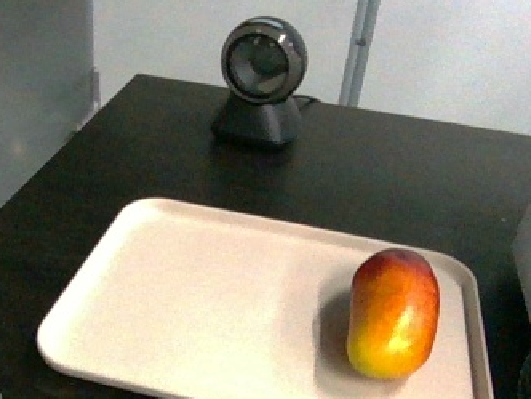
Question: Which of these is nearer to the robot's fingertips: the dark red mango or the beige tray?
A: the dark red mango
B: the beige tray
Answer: A

